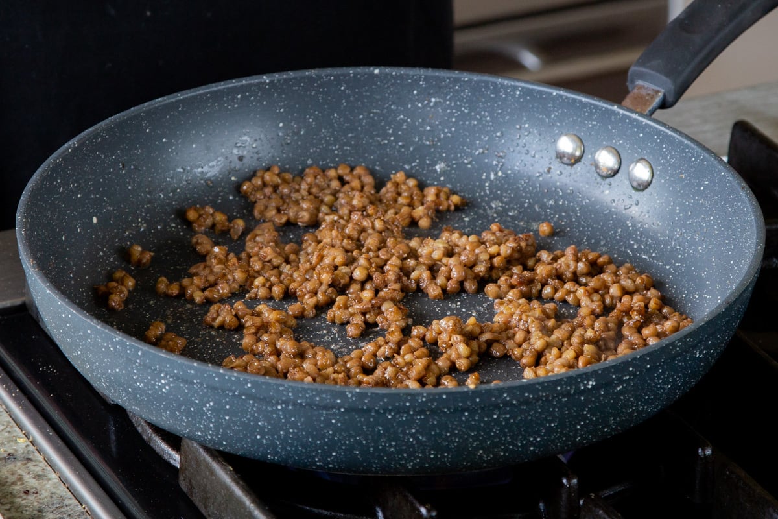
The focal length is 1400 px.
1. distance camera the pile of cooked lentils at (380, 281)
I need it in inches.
22.6 in
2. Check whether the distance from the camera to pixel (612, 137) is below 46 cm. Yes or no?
no
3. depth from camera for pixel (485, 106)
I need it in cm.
63.9 cm
